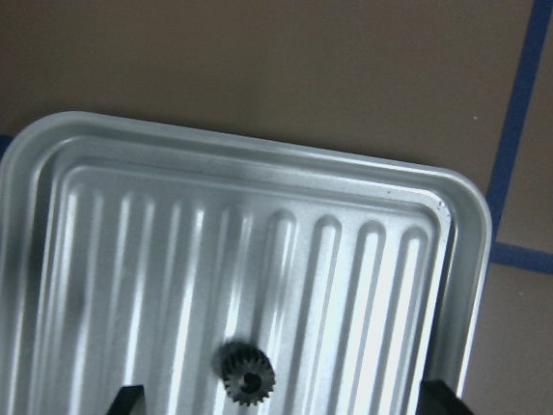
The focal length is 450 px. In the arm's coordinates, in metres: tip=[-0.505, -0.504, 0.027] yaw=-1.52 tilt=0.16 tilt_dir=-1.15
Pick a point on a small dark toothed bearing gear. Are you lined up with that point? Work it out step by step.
Small dark toothed bearing gear: pixel (246, 373)
Going straight down, the gripper lands at: (265, 368)
Offset right in the picture ≈ -0.008 m
Offset up in the picture ≈ -0.002 m
Picture right, in the arm's axes = (cos(yaw), sin(yaw)) = (cos(-1.52), sin(-1.52)) = (0.051, -0.999)
Picture up, in the arm's axes = (-sin(yaw), cos(yaw)) = (0.999, 0.051)
Move = offset right × picture right + offset up × picture up = -0.008 × (0.051, -0.999) + (-0.002) × (0.999, 0.051) = (-0.002, 0.008) m
New position = tip + move = (-0.505, -0.504) + (-0.002, 0.008) = (-0.507, -0.496) m
Distance to move = √((-0.002)² + 0.008²) = 0.008 m
Lined up (within 0.02 m)? 0.008 < 0.02, so yes
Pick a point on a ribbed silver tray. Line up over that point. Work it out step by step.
Ribbed silver tray: pixel (254, 155)
Going straight down, the gripper lands at: (265, 368)
Offset right in the picture ≈ -0.003 m
Offset up in the picture ≈ 0.087 m
Picture right, in the arm's axes = (cos(yaw), sin(yaw)) = (cos(-1.52), sin(-1.52)) = (0.051, -0.999)
Picture up, in the arm's axes = (-sin(yaw), cos(yaw)) = (0.999, 0.051)
Move = offset right × picture right + offset up × picture up = -0.003 × (0.051, -0.999) + 0.087 × (0.999, 0.051) = (0.087, 0.007) m
New position = tip + move = (-0.505, -0.504) + (0.087, 0.007) = (-0.418, -0.497) m
Distance to move = √(0.087² + 0.007²) = 0.087 m
Lined up before the move (within 0.02 m)? 0.087 ≥ 0.02, so no
